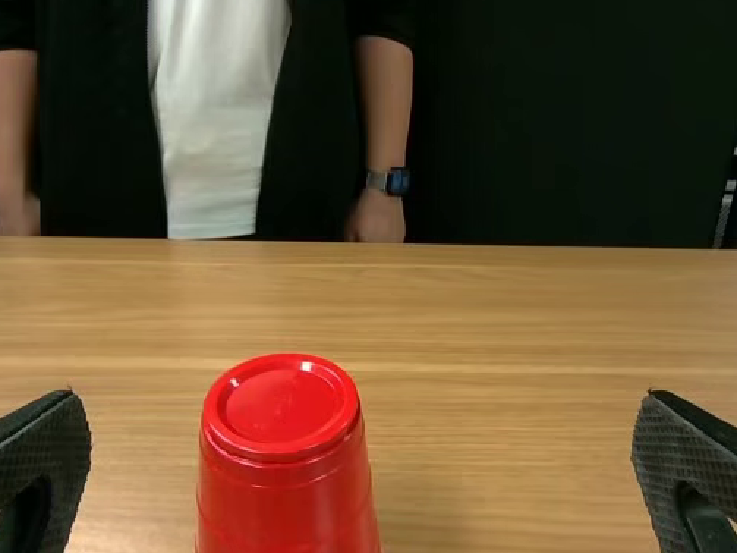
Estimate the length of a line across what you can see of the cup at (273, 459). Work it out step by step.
Actual size ≈ 6.4 cm
Edge pixels: (201, 459), (367, 459)
Size in the image = 367 - 201 = 166 px
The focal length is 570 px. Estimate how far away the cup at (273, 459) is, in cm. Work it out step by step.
Depth = focal length · actual size / size in the image = 570 · 6.4 / 166 = 22.0 cm
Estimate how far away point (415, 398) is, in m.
0.401
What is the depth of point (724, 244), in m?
1.027
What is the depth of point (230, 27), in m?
0.629
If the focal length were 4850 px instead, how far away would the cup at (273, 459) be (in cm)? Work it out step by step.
Depth = focal length · actual size / size in the image = 4850 · 6.4 / 166 = 187.0 cm
